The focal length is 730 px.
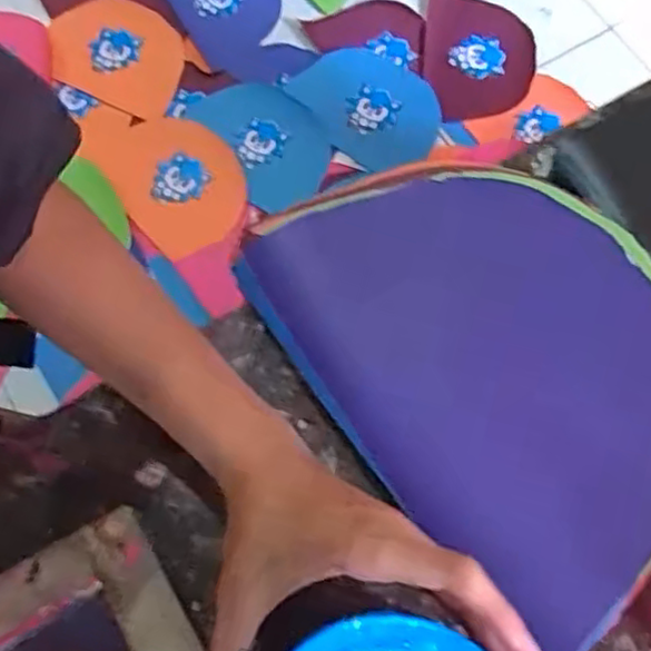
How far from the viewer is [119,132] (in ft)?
4.250

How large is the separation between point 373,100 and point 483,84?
20.7 cm

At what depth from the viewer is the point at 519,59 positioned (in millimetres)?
1343

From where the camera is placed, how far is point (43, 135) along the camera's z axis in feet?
1.302

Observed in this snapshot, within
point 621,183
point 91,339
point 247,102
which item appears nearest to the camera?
point 91,339

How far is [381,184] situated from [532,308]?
0.428 feet

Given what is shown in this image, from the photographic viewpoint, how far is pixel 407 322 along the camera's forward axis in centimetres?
51.7

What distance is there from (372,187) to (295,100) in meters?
0.871

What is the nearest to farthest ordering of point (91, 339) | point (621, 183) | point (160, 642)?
point (160, 642)
point (91, 339)
point (621, 183)

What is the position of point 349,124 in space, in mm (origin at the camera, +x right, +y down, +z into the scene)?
(44, -353, 1289)

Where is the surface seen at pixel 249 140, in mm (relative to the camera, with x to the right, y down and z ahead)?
(-128, -317, 1273)

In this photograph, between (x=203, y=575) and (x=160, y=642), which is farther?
(x=203, y=575)

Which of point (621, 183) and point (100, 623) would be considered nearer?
point (100, 623)

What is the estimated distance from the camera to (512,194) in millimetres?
471

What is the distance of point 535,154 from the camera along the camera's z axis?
51.3 centimetres

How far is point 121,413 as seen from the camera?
45.7 cm

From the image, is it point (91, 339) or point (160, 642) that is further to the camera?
point (91, 339)

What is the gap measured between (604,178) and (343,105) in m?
0.862

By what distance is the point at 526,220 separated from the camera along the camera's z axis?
472 mm

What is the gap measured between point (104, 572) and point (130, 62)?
1.159 metres

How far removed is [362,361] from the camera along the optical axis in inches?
20.55

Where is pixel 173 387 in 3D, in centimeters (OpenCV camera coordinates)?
(-7.9, 3.3, 39.0)

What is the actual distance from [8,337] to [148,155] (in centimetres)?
81.8
